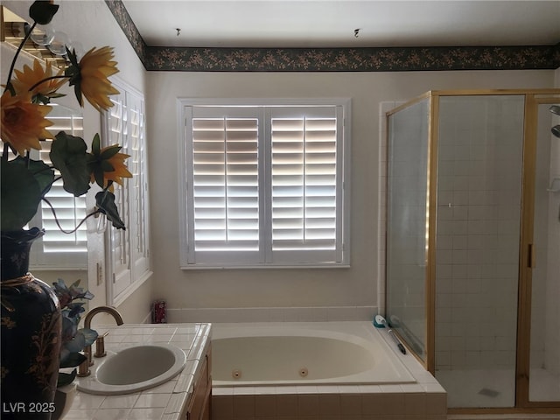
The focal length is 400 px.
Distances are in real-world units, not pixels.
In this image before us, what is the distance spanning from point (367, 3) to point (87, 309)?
83.5 inches

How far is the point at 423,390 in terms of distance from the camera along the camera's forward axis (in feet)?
6.61

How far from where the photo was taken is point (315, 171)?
2.84m

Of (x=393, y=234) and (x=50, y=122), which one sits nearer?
(x=50, y=122)

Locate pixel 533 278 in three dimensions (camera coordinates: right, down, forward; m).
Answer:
(1.53, 0.41, 2.39)

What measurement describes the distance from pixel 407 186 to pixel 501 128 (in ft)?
2.15

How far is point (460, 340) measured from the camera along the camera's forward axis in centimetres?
250

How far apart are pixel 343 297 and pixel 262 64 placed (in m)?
1.79

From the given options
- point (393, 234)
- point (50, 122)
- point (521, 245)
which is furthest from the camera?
point (393, 234)

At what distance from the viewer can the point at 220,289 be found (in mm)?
2924

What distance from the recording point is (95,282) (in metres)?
1.84

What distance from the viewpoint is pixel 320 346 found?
274 centimetres

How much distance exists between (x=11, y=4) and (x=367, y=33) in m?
2.05

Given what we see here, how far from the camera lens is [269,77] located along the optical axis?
2.82m

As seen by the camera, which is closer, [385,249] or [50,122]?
[50,122]

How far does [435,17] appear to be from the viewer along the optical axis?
2395 millimetres

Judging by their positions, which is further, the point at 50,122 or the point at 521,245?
the point at 521,245

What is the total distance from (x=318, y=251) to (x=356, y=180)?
584 mm

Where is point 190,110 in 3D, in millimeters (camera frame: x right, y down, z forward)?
(-634, -703, 2809)

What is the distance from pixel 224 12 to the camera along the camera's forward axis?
2.31 m

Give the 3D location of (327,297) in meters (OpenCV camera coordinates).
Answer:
(0.36, 0.65, 2.96)

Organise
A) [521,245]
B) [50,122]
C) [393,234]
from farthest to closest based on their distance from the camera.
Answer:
[393,234]
[521,245]
[50,122]

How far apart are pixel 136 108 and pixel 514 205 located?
243 cm
